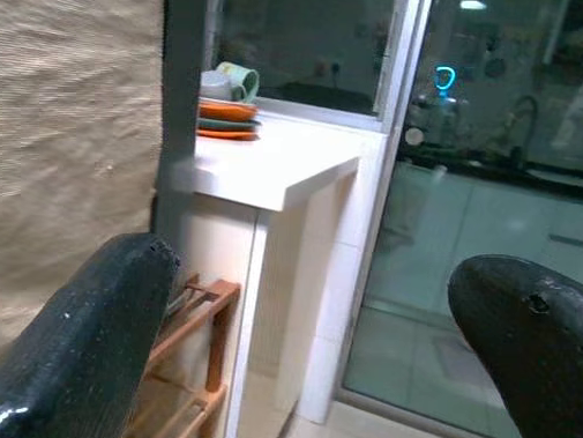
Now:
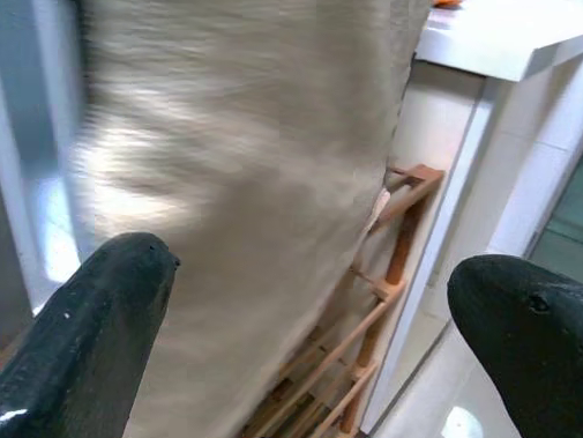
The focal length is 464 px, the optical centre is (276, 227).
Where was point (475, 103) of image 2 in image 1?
[253, 226]
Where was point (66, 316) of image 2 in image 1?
on the gripper
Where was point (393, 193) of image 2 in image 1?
[192, 310]
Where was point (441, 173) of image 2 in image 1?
[238, 286]
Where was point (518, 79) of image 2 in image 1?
[279, 208]
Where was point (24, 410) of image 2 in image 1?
on the gripper
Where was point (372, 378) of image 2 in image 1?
out of view
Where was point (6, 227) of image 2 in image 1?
out of view
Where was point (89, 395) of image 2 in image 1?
on the gripper
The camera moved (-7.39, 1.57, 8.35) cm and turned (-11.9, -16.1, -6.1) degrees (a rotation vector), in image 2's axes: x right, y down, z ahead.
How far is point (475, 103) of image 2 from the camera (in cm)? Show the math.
Same point in image 1: (253, 226)
Lens distortion: small
Without the rotation = (253, 226) rotated by (11.9, 16.1, 6.1) degrees = (392, 131)
Disparity in x = 392 - 475 = -83 px
Pixels from centre = 392 - 276 = 116 px
Depth = (focal length * move right - pixels from centre * move ahead) / disparity = (464 * (-7.39) - 116 * 8.35) / (-83) = (-3428.96 - 968.6) / (-83) = -4397.56 / (-83) = 53.0 cm
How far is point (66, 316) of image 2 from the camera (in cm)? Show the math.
Same point in image 1: it moves with the camera, so can't triangulate
Estimated depth ~ 6.4 cm
